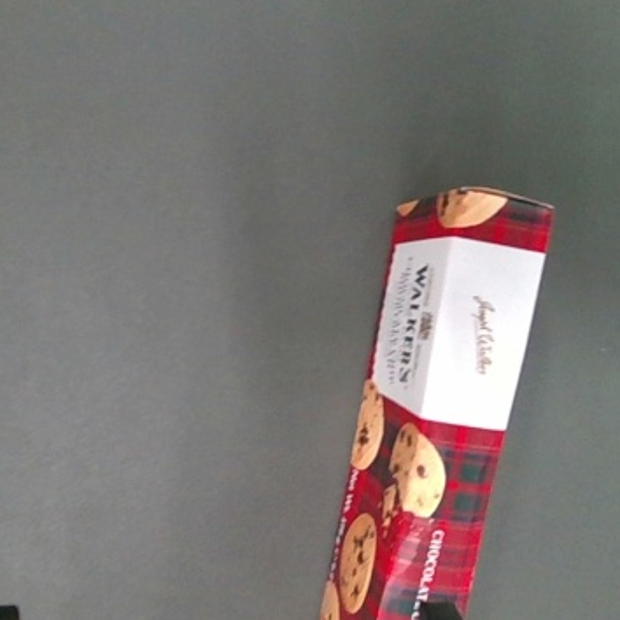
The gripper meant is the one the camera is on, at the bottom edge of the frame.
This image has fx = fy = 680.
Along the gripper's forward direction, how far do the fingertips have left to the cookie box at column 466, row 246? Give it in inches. About 4.4 inches.
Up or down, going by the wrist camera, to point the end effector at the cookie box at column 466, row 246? The gripper should go up.
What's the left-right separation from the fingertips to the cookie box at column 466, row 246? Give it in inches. Roughly 3.6 inches to the right for the cookie box at column 466, row 246.
